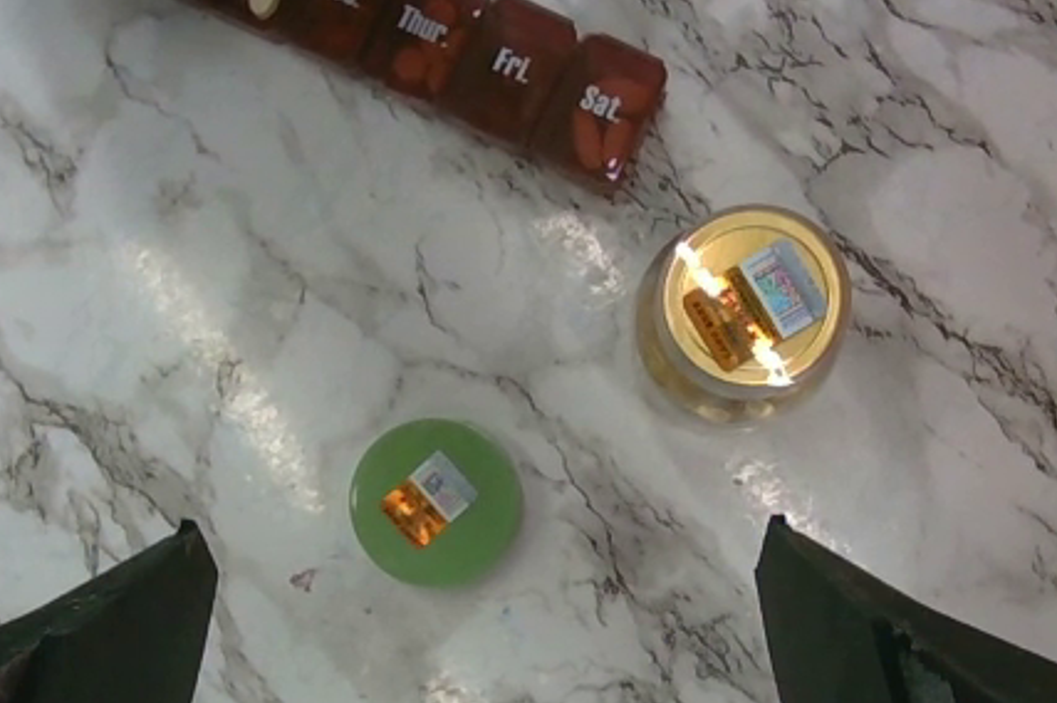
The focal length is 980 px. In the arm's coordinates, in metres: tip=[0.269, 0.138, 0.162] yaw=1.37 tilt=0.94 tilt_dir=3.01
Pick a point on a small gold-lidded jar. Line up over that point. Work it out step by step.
Small gold-lidded jar: pixel (741, 310)
Going straight down, the gripper lands at: (549, 526)
Gap right in the picture ≈ 0.047 m
Gap up in the picture ≈ 0.046 m
Picture right, in the arm's axes = (cos(yaw), sin(yaw)) = (cos(1.37), sin(1.37)) = (0.199, 0.980)
Picture up, in the arm's axes = (-sin(yaw), cos(yaw)) = (-0.980, 0.199)
Move = gap right * picture right + gap up * picture up = 0.047 * (0.199, 0.980) + 0.046 * (-0.980, 0.199) = (-0.036, 0.055) m
Goal = tip + move = (0.269, 0.138) + (-0.036, 0.055) = (0.233, 0.193) m
Length of the move = sqrt((-0.036)^2 + 0.055^2) = 0.066 m
Lined up before moving (within 0.02 m)? 0.066 >= 0.02, so no
